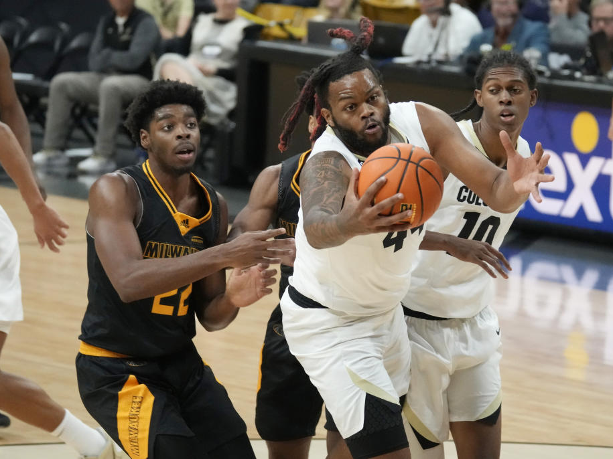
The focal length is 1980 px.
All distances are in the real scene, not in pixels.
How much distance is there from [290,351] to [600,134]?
9.55 meters

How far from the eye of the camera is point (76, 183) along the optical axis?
20.0 meters

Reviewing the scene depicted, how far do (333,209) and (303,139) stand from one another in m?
13.3

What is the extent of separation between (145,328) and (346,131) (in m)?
1.22

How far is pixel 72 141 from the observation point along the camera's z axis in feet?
81.3

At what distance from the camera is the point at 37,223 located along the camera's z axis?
8201 millimetres

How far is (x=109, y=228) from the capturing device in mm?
6637

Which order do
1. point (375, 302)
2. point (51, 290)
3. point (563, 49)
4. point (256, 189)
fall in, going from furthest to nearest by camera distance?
point (563, 49) → point (51, 290) → point (256, 189) → point (375, 302)

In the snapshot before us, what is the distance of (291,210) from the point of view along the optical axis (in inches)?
296

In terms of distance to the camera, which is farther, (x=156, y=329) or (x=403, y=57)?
(x=403, y=57)

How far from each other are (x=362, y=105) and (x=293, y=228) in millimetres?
1500

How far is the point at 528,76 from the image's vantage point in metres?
7.44

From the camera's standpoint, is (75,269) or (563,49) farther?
(563,49)

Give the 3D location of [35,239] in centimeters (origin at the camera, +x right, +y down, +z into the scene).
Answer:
(-217, 8, 1586)

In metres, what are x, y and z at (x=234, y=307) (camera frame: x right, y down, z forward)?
(-0.26, 0.28, 6.98)

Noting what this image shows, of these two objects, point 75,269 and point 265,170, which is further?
point 75,269

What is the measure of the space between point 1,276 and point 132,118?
1040mm

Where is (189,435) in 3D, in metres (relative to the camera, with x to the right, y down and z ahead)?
(-0.39, 0.69, 6.63)

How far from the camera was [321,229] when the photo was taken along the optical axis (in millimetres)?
5492

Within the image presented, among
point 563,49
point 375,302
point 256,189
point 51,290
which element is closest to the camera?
point 375,302

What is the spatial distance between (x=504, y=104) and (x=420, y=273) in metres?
0.70

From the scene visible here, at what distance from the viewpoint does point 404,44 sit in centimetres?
1896

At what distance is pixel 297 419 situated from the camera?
754cm
